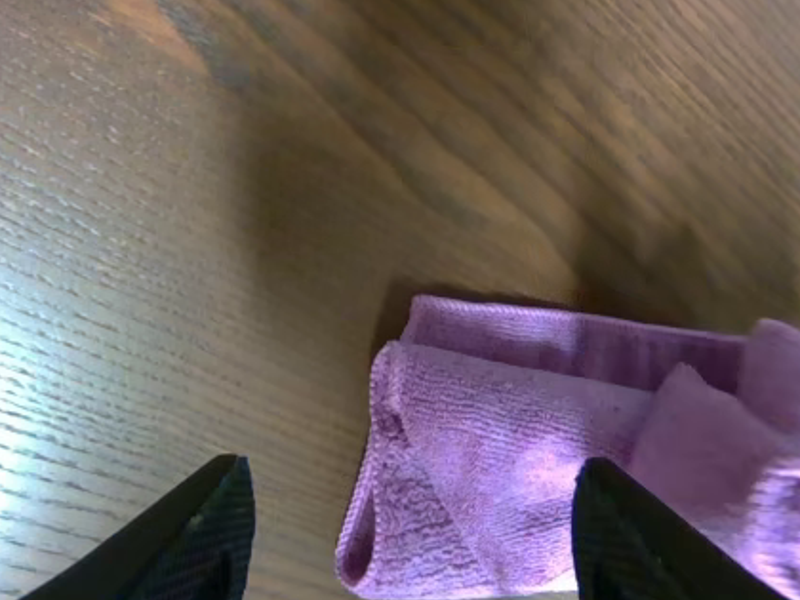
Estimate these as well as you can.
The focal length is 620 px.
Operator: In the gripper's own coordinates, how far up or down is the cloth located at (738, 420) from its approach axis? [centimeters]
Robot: You'd move 5.5 cm down.
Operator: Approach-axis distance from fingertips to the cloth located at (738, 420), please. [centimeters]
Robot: 8.1 cm forward.
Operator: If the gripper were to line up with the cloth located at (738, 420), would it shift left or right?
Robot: Right, I think.
